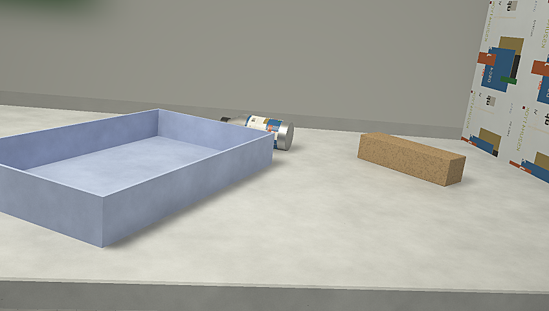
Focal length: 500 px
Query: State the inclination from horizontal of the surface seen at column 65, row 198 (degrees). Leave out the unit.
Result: 90
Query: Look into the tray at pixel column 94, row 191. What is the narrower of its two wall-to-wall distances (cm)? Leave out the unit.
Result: 22
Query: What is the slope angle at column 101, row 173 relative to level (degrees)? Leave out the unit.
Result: 0
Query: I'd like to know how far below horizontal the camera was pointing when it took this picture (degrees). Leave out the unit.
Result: 15
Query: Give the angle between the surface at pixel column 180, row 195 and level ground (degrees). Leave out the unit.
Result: 90
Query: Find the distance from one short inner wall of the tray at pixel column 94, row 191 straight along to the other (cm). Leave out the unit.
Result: 37
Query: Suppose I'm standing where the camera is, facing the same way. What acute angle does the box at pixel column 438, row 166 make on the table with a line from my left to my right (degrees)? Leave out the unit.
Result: 46
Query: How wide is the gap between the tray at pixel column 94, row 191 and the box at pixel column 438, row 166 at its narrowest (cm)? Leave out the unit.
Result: 18
